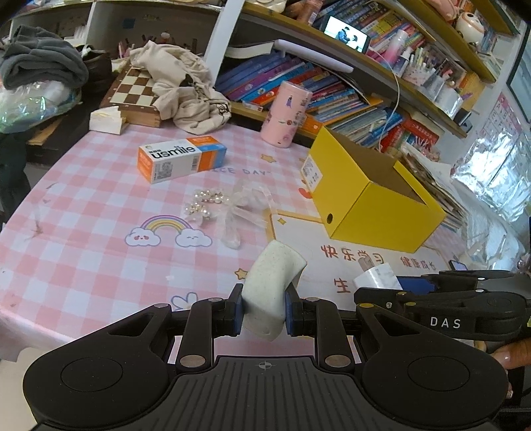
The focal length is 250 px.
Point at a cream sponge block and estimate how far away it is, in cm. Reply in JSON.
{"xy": [279, 265], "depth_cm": 14.3}
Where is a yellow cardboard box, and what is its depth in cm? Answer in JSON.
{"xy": [367, 199], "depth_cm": 35.5}
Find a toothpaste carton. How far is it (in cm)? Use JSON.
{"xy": [172, 159], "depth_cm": 34.5}
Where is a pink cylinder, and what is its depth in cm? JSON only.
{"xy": [286, 114], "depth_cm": 56.1}
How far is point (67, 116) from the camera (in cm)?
34.9
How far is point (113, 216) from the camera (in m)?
0.275
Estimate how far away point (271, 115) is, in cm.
58.1
